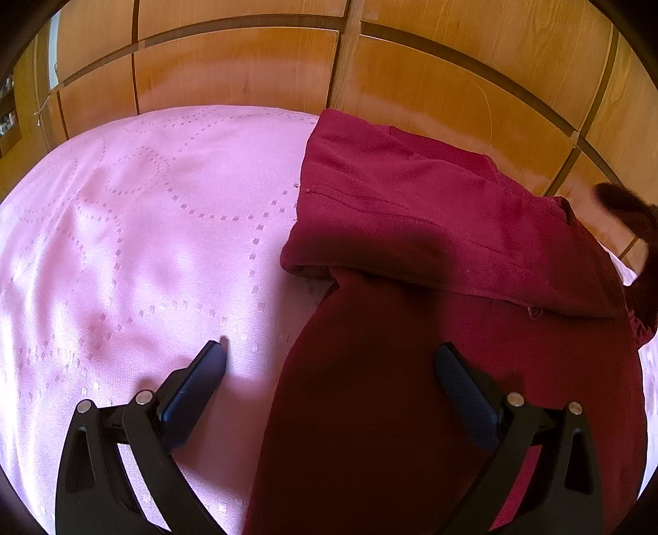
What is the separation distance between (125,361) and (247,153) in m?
0.177

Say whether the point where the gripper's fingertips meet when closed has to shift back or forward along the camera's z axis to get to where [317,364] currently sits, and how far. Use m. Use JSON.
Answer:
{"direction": "back", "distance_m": 0.032}

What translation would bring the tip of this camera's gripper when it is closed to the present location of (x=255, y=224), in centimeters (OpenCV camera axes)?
(-4.2, -6.5, 1.1)

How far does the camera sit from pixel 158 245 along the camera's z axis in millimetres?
122

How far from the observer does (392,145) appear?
0.179 meters

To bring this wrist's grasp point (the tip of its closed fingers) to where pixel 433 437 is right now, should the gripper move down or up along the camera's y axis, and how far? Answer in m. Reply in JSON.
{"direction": "down", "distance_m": 0.037}

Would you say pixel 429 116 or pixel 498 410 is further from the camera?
pixel 429 116

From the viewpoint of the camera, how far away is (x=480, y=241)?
15.1 centimetres

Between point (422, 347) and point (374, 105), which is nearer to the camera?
point (422, 347)

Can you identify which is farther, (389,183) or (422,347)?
(389,183)

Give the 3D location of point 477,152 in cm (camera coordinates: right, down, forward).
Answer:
(23.1, -19.2, 31.3)

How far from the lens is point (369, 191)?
136mm

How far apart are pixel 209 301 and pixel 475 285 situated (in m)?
0.141

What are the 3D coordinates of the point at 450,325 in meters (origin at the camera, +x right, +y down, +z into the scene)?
(0.066, 0.027, 0.125)

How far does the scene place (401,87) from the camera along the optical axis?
27.2 cm

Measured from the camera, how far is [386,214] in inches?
4.98

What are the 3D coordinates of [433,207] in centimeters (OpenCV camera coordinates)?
(7.0, -4.6, 15.6)

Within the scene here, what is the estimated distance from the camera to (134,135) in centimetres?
19.6

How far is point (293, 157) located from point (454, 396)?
195 mm

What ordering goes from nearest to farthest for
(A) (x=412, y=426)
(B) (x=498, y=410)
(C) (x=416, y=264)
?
(B) (x=498, y=410) < (A) (x=412, y=426) < (C) (x=416, y=264)

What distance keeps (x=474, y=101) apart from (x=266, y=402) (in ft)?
1.340

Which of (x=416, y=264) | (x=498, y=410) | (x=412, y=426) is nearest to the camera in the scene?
(x=498, y=410)

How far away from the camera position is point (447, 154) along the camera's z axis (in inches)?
8.32

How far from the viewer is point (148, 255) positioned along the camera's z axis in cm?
11.7

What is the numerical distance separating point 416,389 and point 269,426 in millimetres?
65

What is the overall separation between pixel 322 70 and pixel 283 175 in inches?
9.34

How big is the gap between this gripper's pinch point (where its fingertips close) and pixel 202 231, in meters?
0.094
